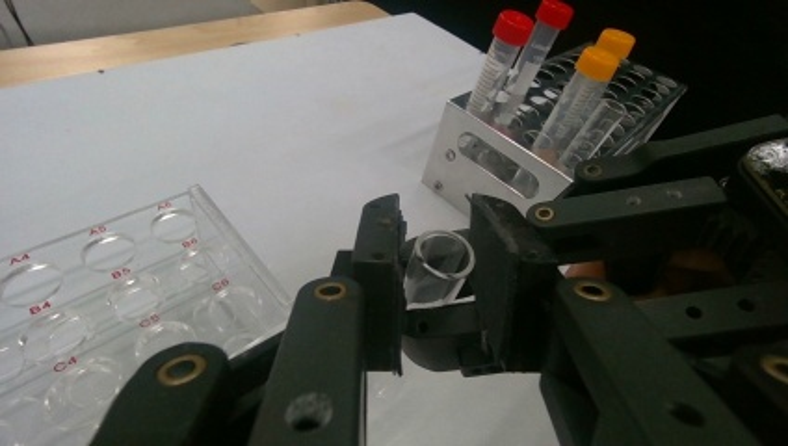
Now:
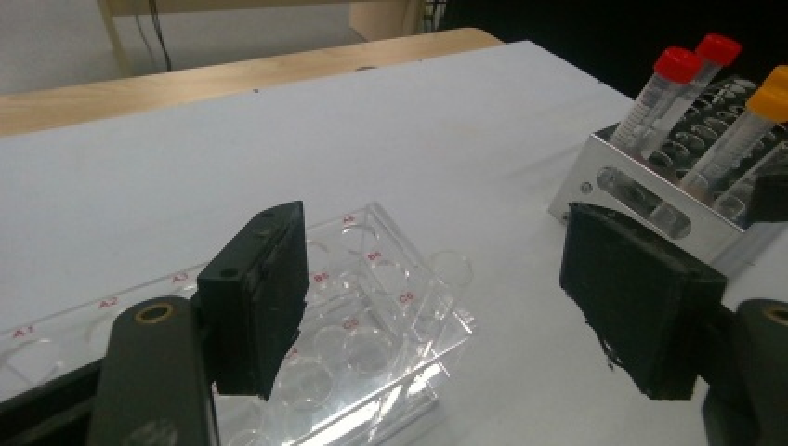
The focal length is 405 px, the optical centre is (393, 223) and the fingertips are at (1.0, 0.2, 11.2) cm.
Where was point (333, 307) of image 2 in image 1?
[133, 305]
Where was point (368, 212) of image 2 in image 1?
[191, 196]
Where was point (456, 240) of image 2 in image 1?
[323, 219]
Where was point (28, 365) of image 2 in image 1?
out of view
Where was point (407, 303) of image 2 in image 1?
[221, 291]
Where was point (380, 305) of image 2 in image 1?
[189, 297]
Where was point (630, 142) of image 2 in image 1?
[483, 107]
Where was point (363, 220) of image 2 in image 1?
[183, 205]
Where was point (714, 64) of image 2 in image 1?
[552, 27]
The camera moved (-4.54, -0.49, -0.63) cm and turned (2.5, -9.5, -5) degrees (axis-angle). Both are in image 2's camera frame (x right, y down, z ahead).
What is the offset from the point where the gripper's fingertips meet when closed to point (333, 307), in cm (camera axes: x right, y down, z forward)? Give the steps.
In image 1: (133, 305)
Lens distortion: small
Without the rotation = (133, 305) rotated by (-2.5, 9.5, 5) degrees = (212, 297)
Shift in x = 212 − 333 = -121 px
Pixels from centre = 212 − 393 = -181 px
Depth = (focal length × move right − pixels from centre × move ahead) / shift = (405 × (-4.54) − (-181) × (-0.63)) / (-121) = (-1838.7 − 114.03) / (-121) = -1952.73 / (-121) = 16.1 cm
Right of the camera = (x − centre x) × depth / focal length = (333 − 393) × 16.1 / 405 = -2.4 cm
Down from the camera = (y − centre y) × depth / focal length = (307 − 223) × 16.1 / 405 = 3.3 cm
Offset = (right, down, depth) − fingertips = (-2.4, 3.3, 16.1) − (1.0, 0.2, 11.2) = (-3.4, 3.1, 4.9) cm
Between the fingers? no
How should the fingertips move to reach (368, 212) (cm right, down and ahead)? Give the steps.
In image 1: (191, 196)
Lens distortion: small
Without the rotation = (191, 196) rotated by (-2.5, 9.5, 5) degrees = (272, 201)
Shift in x = 272 − 368 = -96 px
Pixels from centre = 272 − 393 = -121 px
Depth = (focal length × move right − pixels from centre × move ahead) / shift = (405 × (-4.54) − (-121) × (-0.63)) / (-96) = (-1838.7 − 76.23) / (-96) = -1914.93 / (-96) = 19.9 cm
Right of the camera = (x − centre x) × depth / focal length = (368 − 393) × 19.9 / 405 = -1.2 cm
Down from the camera = (y − centre y) × depth / focal length = (212 − 223) × 19.9 / 405 = -0.5 cm
Offset = (right, down, depth) − fingertips = (-1.2, -0.5, 19.9) − (1.0, 0.2, 11.2) = (-2.2, -0.7, 8.7) cm
Between the fingers? no
